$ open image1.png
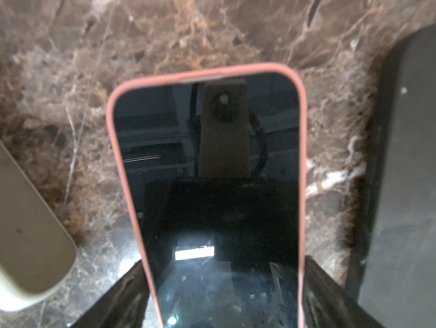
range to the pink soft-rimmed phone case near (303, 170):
0.08 m
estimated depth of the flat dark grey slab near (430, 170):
0.08 m
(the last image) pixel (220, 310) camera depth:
0.09 m
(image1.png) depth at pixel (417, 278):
0.10 m
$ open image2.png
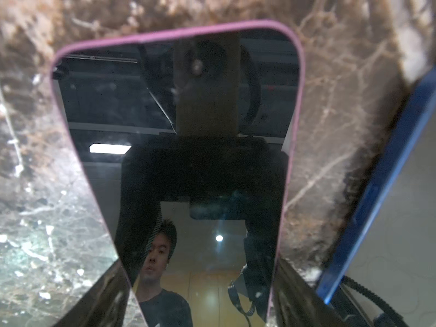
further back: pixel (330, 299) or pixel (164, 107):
Pixel (330, 299)
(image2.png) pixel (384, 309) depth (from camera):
0.10 m
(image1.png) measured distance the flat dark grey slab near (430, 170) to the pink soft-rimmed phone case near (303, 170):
0.06 m
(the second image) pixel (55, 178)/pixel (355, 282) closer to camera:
Pixel (55, 178)
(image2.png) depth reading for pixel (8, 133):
0.06 m
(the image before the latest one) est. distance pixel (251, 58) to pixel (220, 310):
0.11 m
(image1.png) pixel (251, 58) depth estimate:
0.07 m
